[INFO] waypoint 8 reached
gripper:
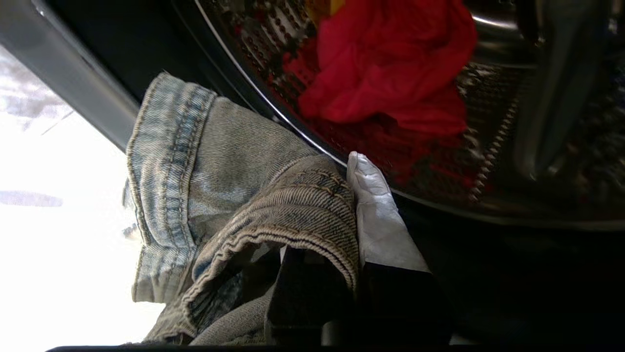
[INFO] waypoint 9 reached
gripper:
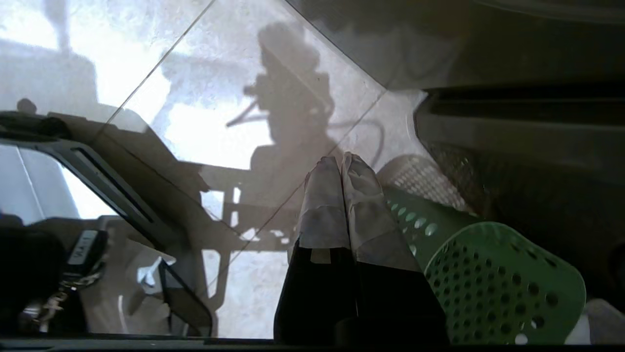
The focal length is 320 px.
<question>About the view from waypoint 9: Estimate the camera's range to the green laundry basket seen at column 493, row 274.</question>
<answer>about 56.8cm</answer>
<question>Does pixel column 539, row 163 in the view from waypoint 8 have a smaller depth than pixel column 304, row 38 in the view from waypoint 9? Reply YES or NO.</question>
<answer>YES</answer>
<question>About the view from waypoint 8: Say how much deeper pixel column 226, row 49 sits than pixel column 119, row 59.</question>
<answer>about 5.8cm</answer>
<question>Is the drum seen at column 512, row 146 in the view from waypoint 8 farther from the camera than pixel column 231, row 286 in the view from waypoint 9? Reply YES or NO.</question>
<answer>NO</answer>
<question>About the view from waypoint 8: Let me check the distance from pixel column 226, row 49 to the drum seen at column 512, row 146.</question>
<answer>about 35.0cm</answer>
